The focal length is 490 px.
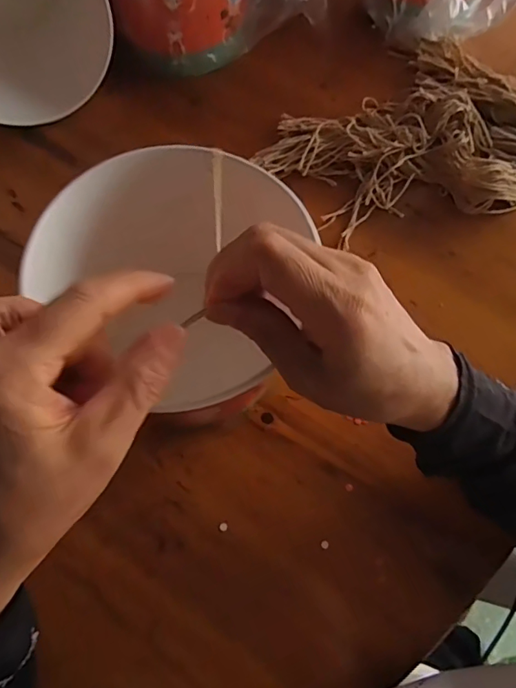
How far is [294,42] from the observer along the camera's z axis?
524 mm

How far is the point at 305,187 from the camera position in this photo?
453 mm

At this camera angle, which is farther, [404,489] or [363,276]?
[404,489]

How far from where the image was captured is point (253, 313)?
21.0 cm

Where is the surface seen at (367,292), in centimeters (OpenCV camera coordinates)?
(4.4, -2.0, 19.6)

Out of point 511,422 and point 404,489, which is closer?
point 511,422

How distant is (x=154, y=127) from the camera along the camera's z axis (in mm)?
461

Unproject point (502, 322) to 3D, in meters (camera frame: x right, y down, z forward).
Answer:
(0.206, -0.017, 0.415)

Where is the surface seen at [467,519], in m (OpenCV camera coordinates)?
(0.146, 0.123, 0.339)

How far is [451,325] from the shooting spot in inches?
16.28

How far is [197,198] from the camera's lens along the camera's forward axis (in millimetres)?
299

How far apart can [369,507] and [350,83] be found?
41.3cm

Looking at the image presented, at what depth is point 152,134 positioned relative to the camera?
45.9 centimetres

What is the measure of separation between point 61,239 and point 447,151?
354 mm

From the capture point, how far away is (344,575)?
13.25 inches

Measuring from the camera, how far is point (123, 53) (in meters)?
0.465

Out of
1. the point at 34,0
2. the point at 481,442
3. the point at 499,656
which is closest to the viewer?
the point at 481,442

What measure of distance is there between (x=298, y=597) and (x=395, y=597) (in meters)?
0.067

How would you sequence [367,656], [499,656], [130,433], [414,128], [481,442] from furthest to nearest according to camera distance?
[499,656] → [414,128] → [367,656] → [481,442] → [130,433]

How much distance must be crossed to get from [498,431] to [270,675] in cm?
21.6

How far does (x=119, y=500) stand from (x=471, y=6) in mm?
582

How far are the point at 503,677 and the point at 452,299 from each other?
0.273m
